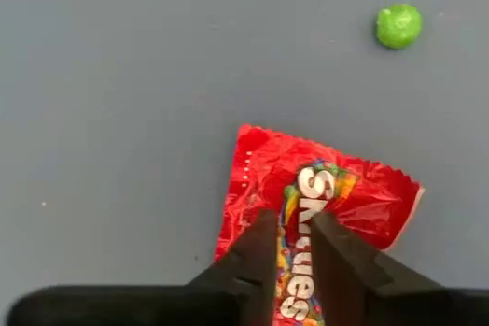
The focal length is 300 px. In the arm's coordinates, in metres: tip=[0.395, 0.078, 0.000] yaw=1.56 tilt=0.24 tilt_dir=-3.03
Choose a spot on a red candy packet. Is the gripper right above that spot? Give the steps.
Red candy packet: pixel (298, 178)
Where the gripper would land: (296, 220)
Gap right in the picture ≈ 0.000 m
Gap up in the picture ≈ 0.017 m
Picture right, in the arm's axes = (cos(yaw), sin(yaw)) = (cos(1.56), sin(1.56)) = (0.011, 1.000)
Picture up, in the arm's axes = (-sin(yaw), cos(yaw)) = (-1.000, 0.011)
Move = gap right × picture right + gap up × picture up = 0.000 × (0.011, 1.000) + 0.017 × (-1.000, 0.011) = (-0.017, 0.000) m
Goal = tip + move = (0.395, 0.078) + (-0.017, 0.000) = (0.378, 0.078) m
Length of the move = √((-0.017)² + 0.000²) = 0.017 m
Lined up (within 0.02 m)? 0.017 < 0.02, so yes
